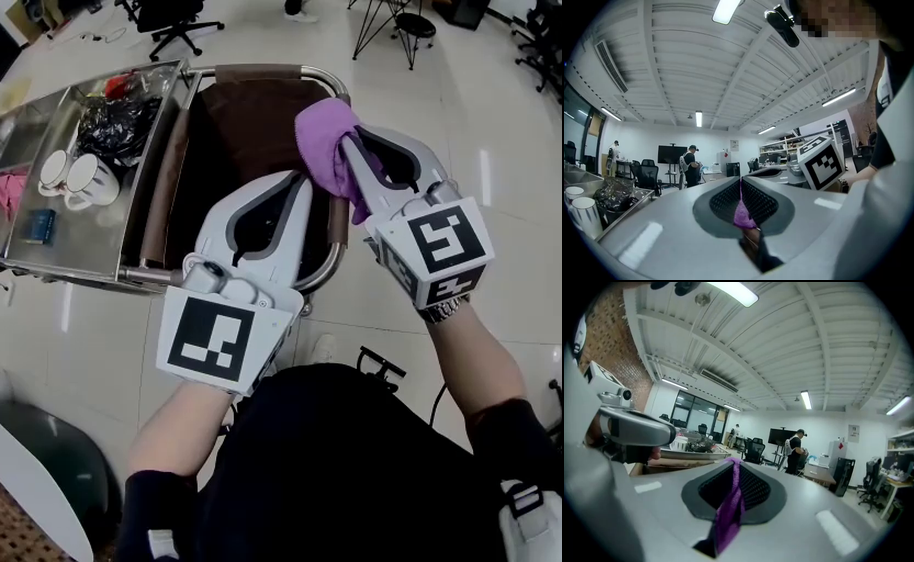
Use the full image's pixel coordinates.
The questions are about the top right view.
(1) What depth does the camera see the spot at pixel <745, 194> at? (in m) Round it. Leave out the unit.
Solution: 0.09
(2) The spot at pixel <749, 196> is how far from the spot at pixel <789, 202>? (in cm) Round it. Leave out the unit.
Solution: 5
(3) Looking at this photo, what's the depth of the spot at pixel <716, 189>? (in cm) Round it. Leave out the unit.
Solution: 7
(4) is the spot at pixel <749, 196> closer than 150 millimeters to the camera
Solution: yes
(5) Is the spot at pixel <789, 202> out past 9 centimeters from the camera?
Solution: no
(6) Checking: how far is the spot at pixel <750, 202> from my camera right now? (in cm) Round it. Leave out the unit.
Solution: 8
